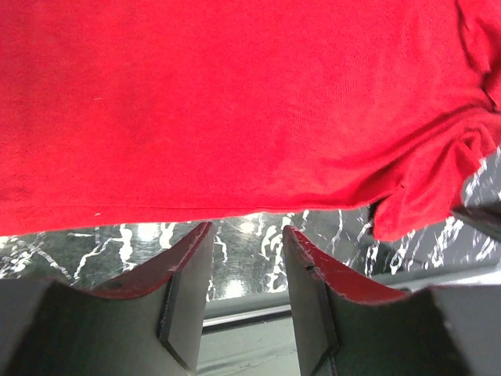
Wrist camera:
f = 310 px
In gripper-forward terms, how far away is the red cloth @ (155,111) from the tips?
103 mm
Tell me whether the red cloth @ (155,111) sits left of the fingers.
yes
